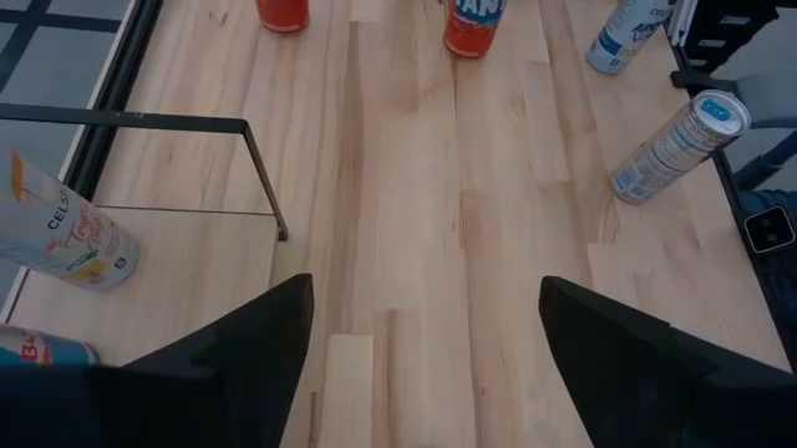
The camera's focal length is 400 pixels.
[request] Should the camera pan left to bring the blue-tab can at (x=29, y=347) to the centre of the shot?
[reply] yes
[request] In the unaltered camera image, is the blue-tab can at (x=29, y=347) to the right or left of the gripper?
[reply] left
